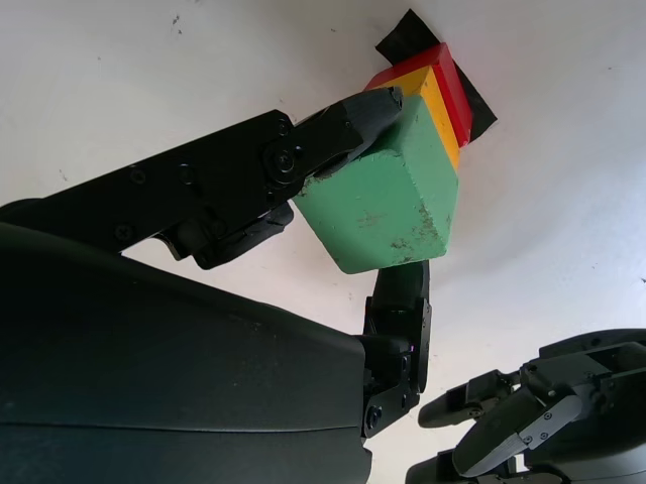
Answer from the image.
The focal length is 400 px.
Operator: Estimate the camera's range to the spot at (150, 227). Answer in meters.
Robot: Approximately 0.08 m.
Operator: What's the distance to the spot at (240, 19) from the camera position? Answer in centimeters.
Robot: 26 cm.
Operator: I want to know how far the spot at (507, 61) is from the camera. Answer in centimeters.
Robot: Roughly 23 cm.
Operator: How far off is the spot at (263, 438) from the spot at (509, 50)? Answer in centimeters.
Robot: Around 25 cm.
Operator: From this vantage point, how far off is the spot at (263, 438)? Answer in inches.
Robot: Roughly 3 in.
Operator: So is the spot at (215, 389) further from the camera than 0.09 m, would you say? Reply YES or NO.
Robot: NO
